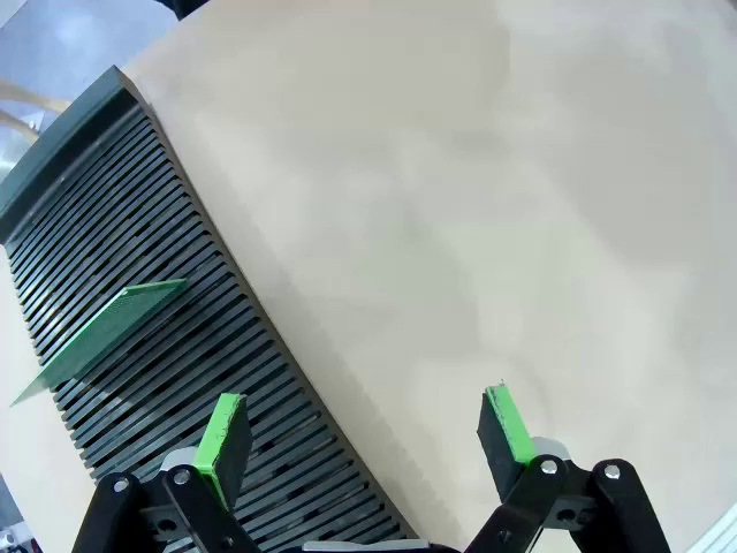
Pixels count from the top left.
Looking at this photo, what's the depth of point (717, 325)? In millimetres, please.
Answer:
223 mm
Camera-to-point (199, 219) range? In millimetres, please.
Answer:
246 mm
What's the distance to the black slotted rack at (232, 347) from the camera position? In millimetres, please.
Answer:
232 mm
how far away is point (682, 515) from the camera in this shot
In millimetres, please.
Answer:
206 mm
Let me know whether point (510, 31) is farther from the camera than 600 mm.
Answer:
no
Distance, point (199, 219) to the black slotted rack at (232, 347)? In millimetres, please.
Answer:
83 mm
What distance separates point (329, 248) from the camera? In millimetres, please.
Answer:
256 mm
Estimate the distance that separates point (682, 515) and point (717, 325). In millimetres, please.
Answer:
142 mm
